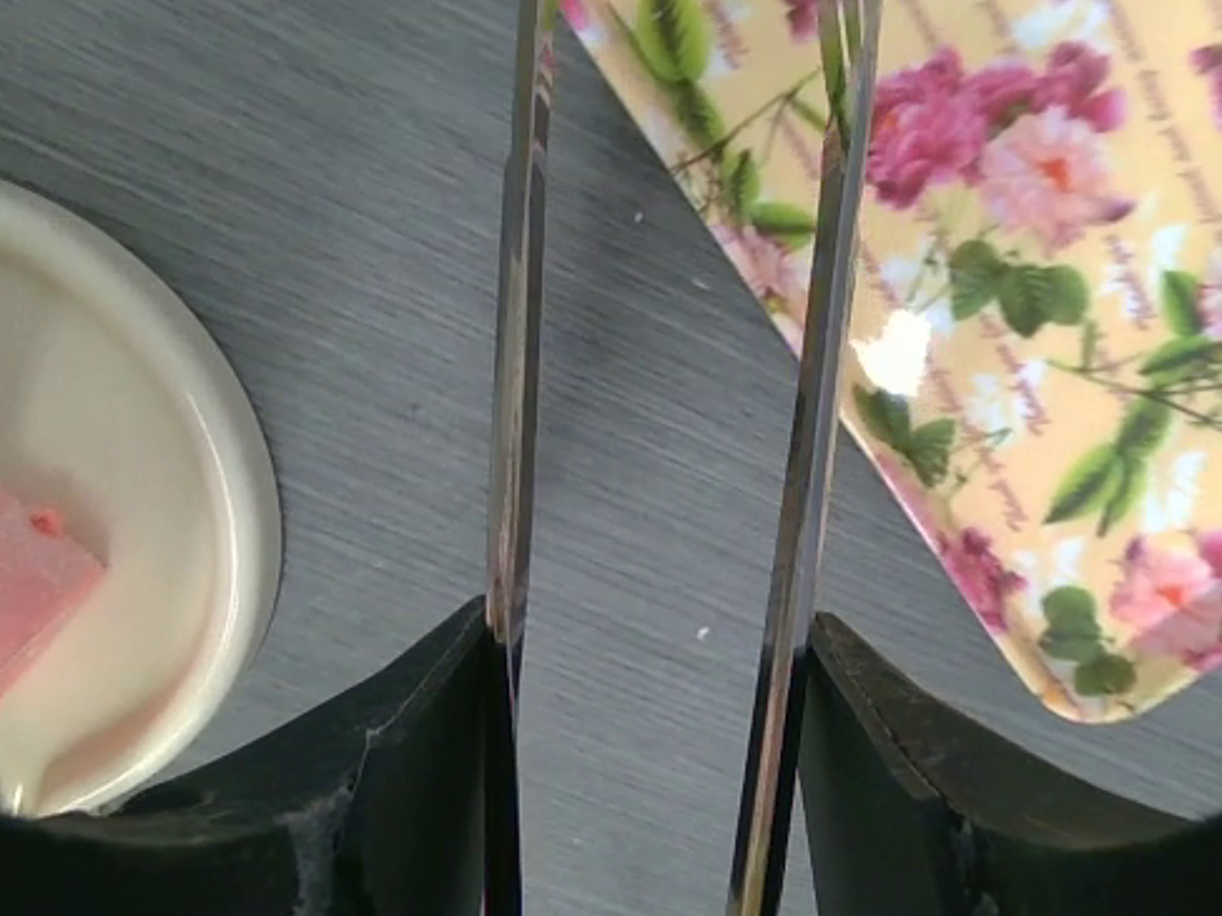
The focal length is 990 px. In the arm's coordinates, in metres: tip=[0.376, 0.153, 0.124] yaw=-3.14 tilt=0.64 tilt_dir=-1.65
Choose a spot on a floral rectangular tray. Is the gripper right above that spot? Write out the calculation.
Floral rectangular tray: at (1168, 287)
Where the gripper would land: (633, 486)
Offset right in the image ≈ 0.132 m
Offset up in the image ≈ 0.052 m
Image right, in the arm's axes = (cos(yaw), sin(yaw)) = (cos(-3.14), sin(-3.14)) = (-1.000, -0.002)
Image up, in the arm's axes = (-sin(yaw), cos(yaw)) = (0.002, -1.000)
Move = offset right × image right + offset up × image up = 0.132 × (-1.000, -0.002) + 0.052 × (0.002, -1.000) = (-0.132, -0.052) m
Target = tip + move = (0.376, 0.153) + (-0.132, -0.052) = (0.244, 0.101) m
Distance to move = √((-0.132)² + (-0.052)²) = 0.142 m
Lined up (within 0.02 m)? 0.142 ≥ 0.02, so no
